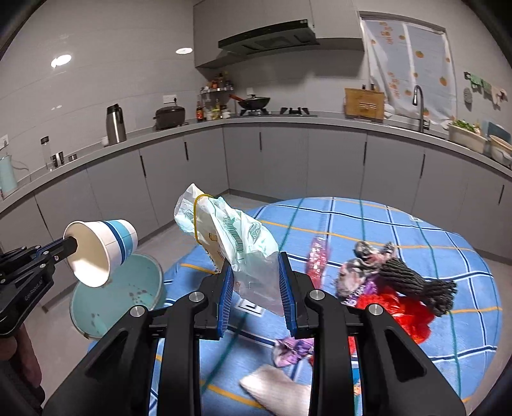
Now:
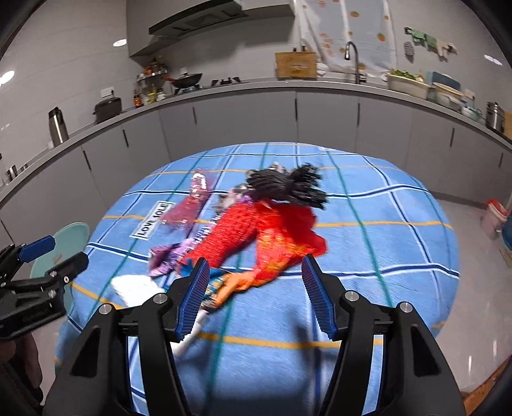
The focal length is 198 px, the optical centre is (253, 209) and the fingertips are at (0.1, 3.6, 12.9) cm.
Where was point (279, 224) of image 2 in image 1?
[408, 322]
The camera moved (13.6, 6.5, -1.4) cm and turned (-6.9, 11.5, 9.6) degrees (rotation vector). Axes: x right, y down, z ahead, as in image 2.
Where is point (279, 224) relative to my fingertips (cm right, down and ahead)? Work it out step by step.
Same point in image 1: (408, 322)
Lens distortion: too large to triangulate
Estimated depth ≈ 20.8 cm
Right of the camera = (x − centre x) × depth ÷ focal length = (279 − 253) × 20.8 ÷ 198 = 2.7 cm
Down from the camera = (y − centre y) × depth ÷ focal length = (224 − 209) × 20.8 ÷ 198 = 1.6 cm
Offset = (right, down, depth) − fingertips = (2.7, 1.6, 20.8) − (0.1, 3.6, 12.9) = (2.6, -2.0, 7.9) cm
Between the fingers? no
